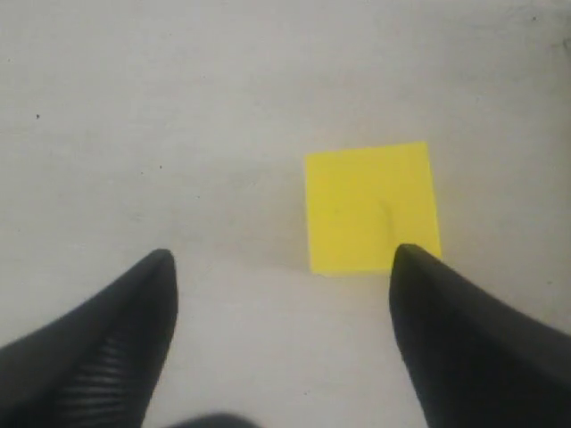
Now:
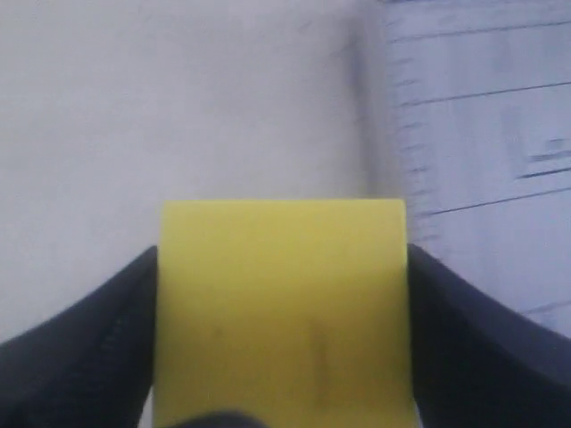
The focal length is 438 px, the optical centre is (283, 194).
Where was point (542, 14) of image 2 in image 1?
out of view
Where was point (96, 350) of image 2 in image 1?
on the gripper
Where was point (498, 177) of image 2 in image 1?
out of view
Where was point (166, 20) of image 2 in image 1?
[417, 17]
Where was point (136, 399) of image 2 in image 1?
on the gripper
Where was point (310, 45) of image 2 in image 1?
[543, 39]
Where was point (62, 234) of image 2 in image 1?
hidden
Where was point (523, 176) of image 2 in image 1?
out of view
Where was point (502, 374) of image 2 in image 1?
on the gripper
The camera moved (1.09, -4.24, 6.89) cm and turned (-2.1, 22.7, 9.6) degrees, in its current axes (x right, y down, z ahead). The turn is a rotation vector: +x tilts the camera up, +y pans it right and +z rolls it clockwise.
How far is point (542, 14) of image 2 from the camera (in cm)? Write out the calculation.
In image 1: out of view, so can't triangulate
Depth ≈ 22.5 cm
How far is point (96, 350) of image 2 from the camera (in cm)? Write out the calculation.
In image 1: it moves with the camera, so can't triangulate
Depth ≈ 8.0 cm
